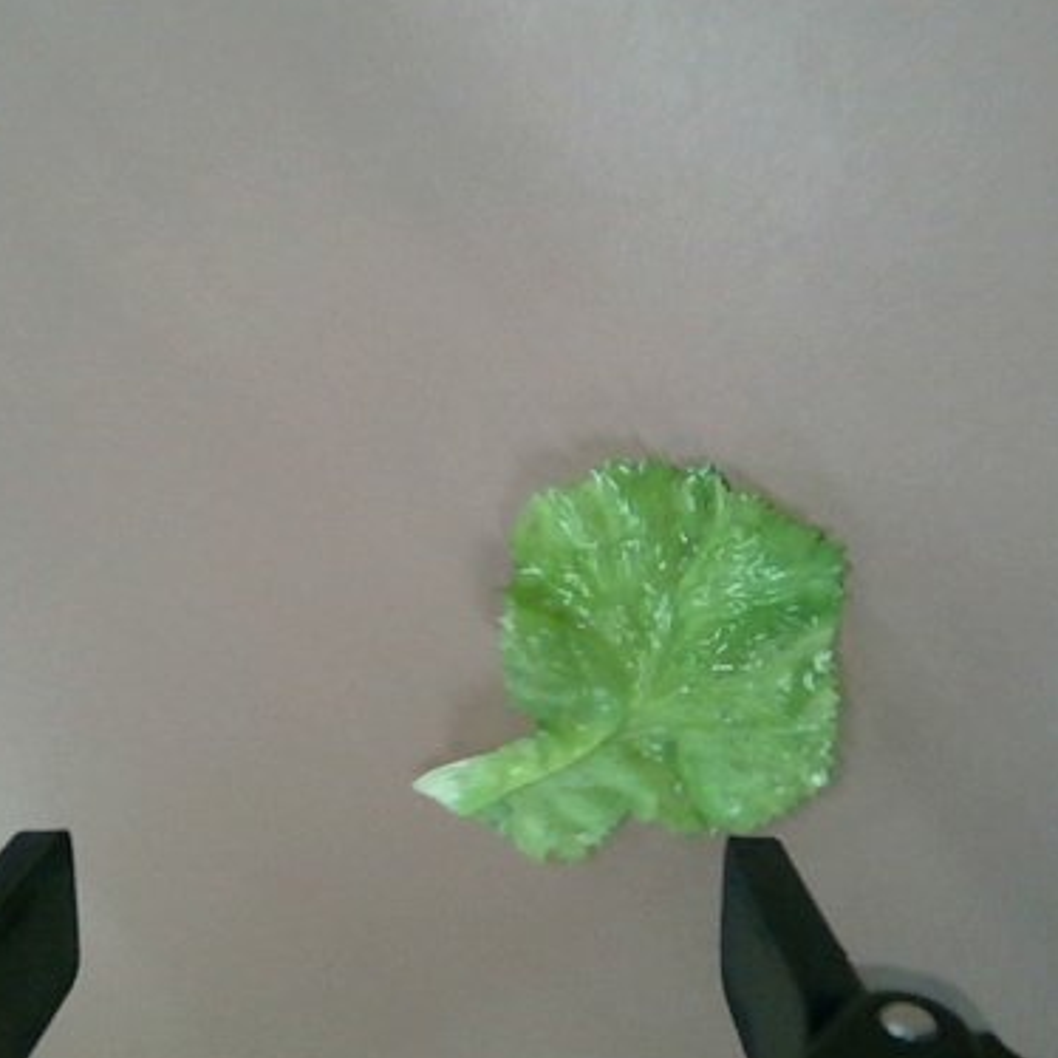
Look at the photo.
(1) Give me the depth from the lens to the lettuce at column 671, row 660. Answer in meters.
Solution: 0.364 meters.
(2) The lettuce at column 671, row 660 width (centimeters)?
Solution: 11.5 centimeters.
